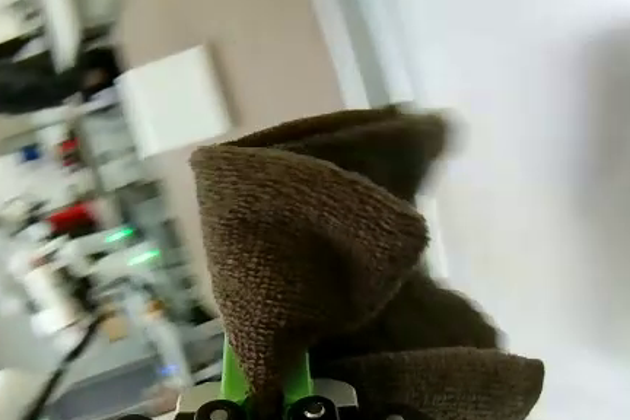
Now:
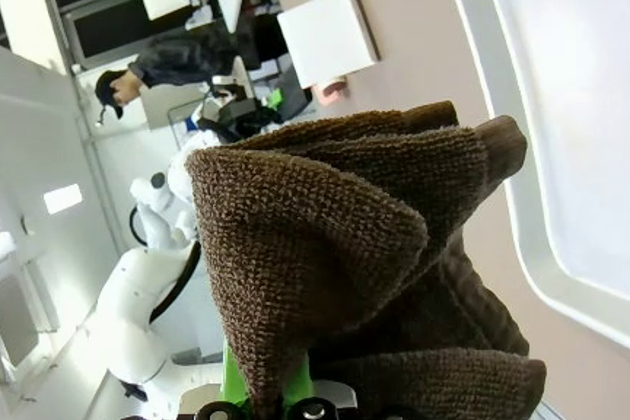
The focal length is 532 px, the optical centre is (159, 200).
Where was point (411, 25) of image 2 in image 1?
[279, 97]
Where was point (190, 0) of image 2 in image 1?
[25, 30]
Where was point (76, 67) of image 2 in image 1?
out of view
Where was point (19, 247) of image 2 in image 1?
out of view
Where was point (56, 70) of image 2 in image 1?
out of view
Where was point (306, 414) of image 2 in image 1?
on the gripper
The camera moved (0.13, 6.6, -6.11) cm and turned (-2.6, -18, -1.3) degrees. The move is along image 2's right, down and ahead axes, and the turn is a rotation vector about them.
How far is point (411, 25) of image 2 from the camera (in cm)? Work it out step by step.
Same point in image 1: (279, 97)
Lens distortion: too large to triangulate
Depth ≈ 48.4 cm
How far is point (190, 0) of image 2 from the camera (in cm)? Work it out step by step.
Same point in image 1: (25, 30)
Lens distortion: too large to triangulate
Depth ≈ 475.6 cm
